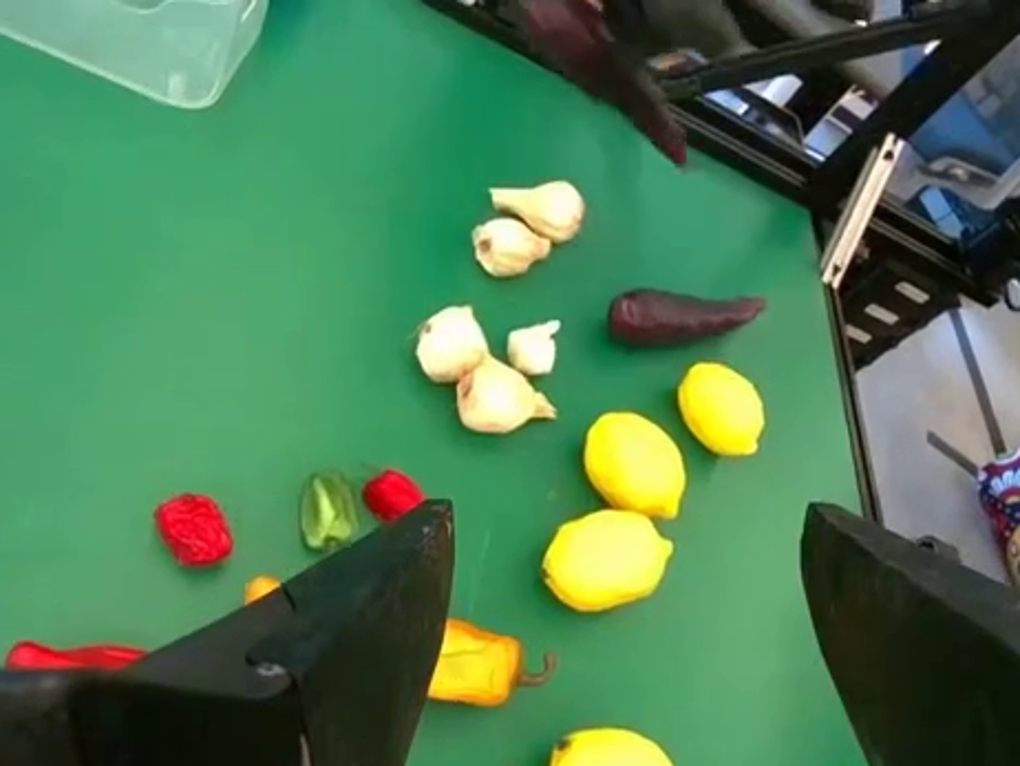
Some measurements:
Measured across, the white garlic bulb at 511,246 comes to 0.04m.
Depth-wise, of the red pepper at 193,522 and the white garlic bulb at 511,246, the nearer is the red pepper.
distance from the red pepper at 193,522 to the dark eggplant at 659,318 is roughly 0.31m
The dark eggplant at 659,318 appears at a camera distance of 0.50m.
